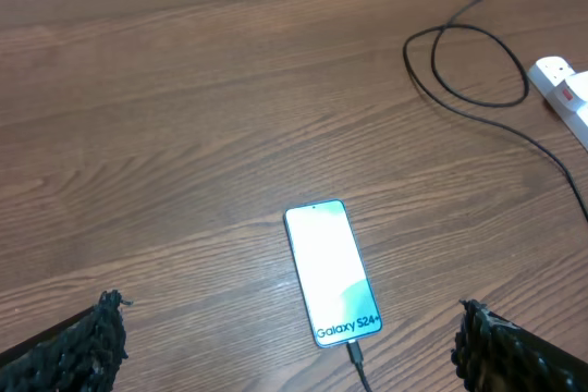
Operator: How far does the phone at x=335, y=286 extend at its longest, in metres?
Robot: It's about 0.155 metres long.
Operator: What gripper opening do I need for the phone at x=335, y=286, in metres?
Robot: I'd estimate 0.073 metres.
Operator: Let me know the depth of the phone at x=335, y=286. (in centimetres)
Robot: The depth is 39.1 centimetres.
